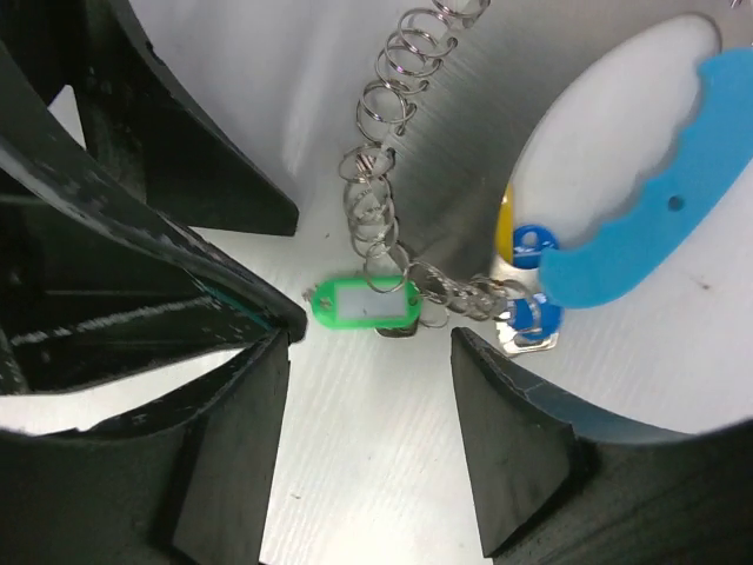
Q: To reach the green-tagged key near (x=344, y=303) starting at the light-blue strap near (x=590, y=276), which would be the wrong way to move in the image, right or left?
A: Right
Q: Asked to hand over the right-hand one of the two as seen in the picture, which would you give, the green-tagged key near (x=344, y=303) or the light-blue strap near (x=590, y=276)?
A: The light-blue strap
